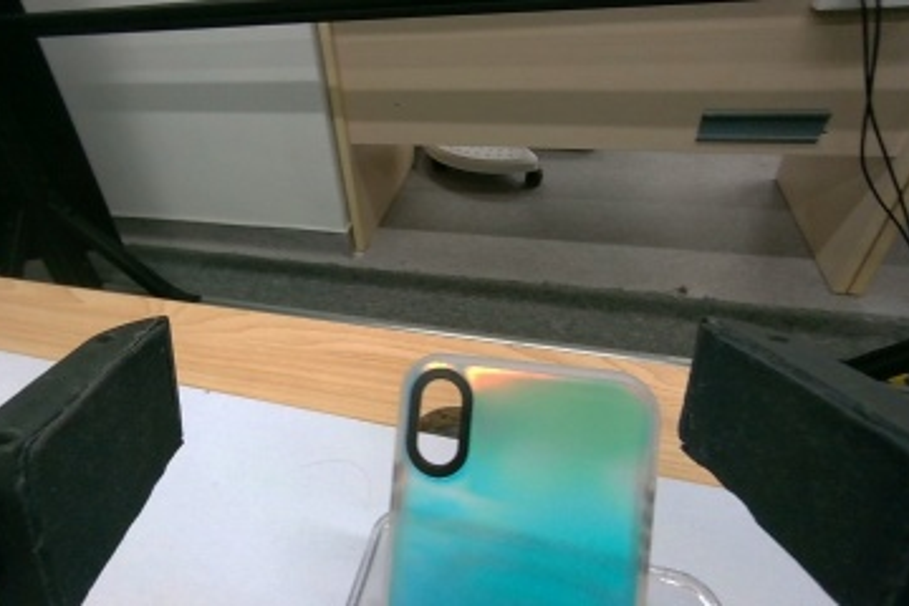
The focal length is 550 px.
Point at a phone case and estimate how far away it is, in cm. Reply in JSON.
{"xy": [523, 513], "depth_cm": 15.6}
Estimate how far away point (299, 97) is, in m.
1.30
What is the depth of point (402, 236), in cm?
163.7
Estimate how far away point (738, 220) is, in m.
1.51
